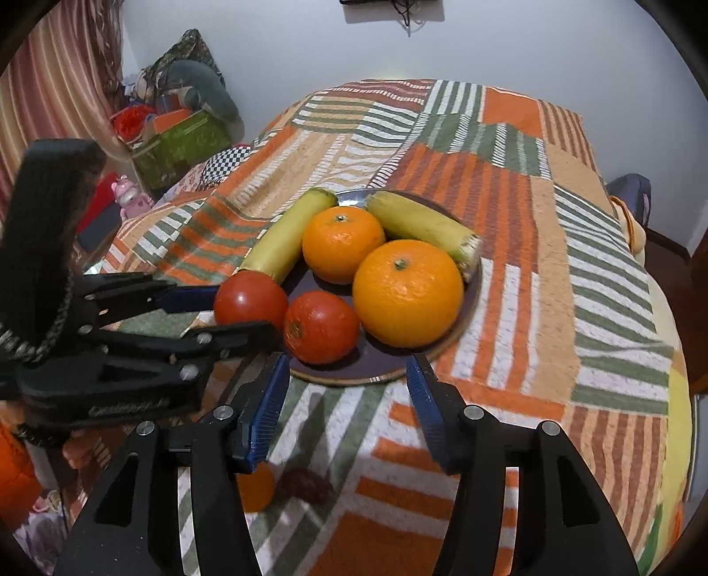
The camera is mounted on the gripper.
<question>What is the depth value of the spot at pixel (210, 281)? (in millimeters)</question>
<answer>Roughly 249 millimeters from the viewpoint.</answer>
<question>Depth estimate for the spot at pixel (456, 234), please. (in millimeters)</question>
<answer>That's 169 millimeters.</answer>
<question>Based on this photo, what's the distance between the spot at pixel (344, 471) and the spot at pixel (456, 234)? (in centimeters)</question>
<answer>I get 16 centimeters.</answer>
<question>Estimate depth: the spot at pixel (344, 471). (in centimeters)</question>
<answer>The camera is 13 centimeters from the spot at pixel (344, 471).</answer>
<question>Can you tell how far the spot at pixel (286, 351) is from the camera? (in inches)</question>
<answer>I'd say 7 inches.</answer>
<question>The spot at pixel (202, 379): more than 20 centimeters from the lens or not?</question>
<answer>Nope.</answer>
